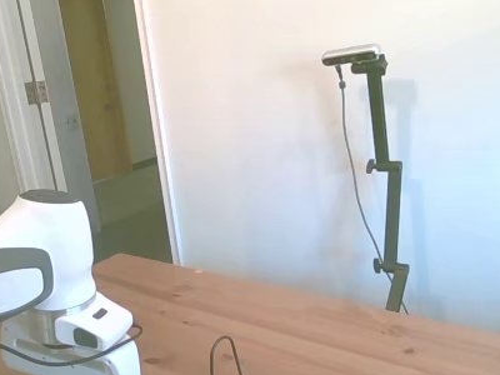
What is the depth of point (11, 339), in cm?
64.7
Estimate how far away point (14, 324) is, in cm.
63.8
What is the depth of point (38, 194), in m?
0.555
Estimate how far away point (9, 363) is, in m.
0.661
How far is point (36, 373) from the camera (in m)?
0.645
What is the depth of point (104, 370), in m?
0.596
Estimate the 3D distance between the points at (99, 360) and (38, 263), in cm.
15.6
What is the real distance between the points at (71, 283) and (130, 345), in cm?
10.7
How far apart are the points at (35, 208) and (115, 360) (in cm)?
19.9
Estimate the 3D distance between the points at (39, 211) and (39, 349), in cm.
20.4
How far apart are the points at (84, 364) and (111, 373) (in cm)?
4.0
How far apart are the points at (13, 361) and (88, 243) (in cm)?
21.4
